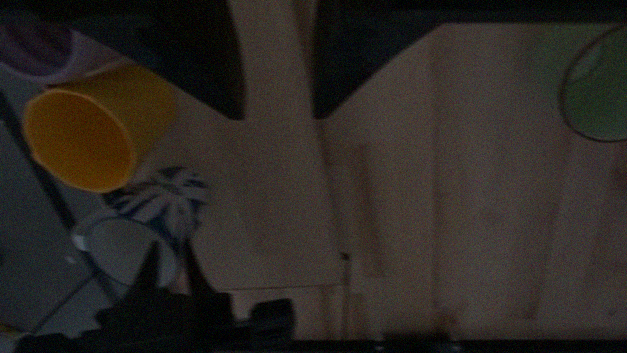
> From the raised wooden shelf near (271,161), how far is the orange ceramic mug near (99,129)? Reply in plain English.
The distance of the raised wooden shelf near (271,161) from the orange ceramic mug near (99,129) is about 162 mm.
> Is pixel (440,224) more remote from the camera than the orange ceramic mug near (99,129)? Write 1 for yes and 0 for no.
1
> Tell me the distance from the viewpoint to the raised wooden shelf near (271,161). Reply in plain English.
Along the camera's viewing axis, the raised wooden shelf near (271,161) is 399 mm out.
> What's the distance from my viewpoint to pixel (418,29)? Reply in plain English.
Measured from the camera, pixel (418,29) is 61 mm away.
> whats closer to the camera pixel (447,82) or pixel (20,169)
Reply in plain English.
Of pixel (447,82) and pixel (20,169), the camera is closer to pixel (447,82).
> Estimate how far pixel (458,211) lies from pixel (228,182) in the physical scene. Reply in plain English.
The actual distance between pixel (228,182) and pixel (458,211) is close to 268 mm.
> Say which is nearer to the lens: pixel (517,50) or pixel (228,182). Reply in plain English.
Of pixel (517,50) and pixel (228,182), the one in front from the camera's view is pixel (517,50).
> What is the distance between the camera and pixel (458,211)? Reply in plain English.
Pixel (458,211) has a depth from the camera of 457 mm.
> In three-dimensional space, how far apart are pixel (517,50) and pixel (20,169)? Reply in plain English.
distance from pixel (517,50) to pixel (20,169) is roughly 1843 mm
